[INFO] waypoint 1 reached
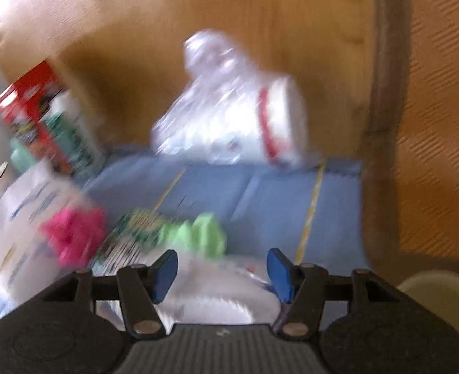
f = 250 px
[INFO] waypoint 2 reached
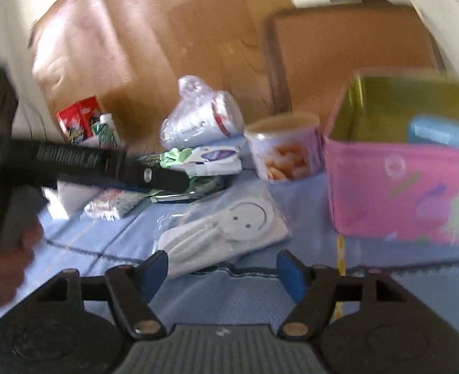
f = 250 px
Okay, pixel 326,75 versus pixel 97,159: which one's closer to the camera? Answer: Pixel 97,159.
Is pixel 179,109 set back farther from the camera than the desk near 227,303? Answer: Yes.
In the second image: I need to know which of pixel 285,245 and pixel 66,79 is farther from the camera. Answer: Pixel 66,79.
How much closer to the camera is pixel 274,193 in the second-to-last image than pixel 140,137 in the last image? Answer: 15.7 inches.
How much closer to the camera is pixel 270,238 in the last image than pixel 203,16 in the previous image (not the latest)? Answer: 2.1 inches.
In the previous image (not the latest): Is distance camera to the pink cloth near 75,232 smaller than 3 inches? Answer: No.
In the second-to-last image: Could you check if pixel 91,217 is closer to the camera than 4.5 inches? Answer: No.
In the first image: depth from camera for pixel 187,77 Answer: Roughly 12.7 inches.
